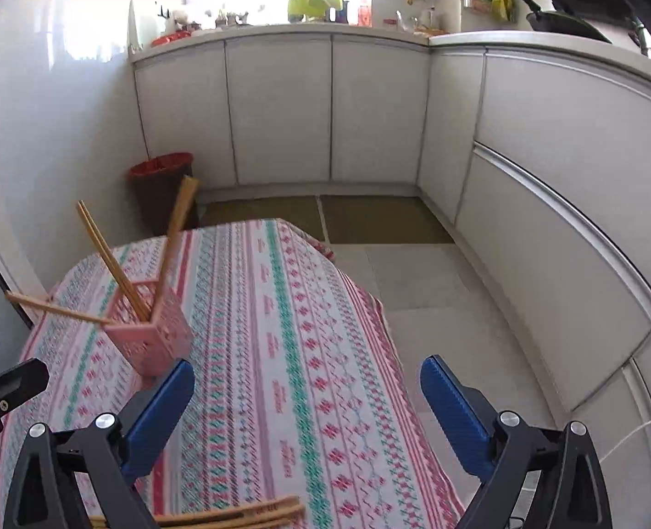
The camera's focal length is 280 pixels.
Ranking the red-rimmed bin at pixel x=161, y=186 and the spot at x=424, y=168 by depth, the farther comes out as the spot at x=424, y=168.
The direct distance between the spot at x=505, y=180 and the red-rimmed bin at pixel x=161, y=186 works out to 1.077m.
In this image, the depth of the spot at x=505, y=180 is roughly 0.632m.
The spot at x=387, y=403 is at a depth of 0.276m.
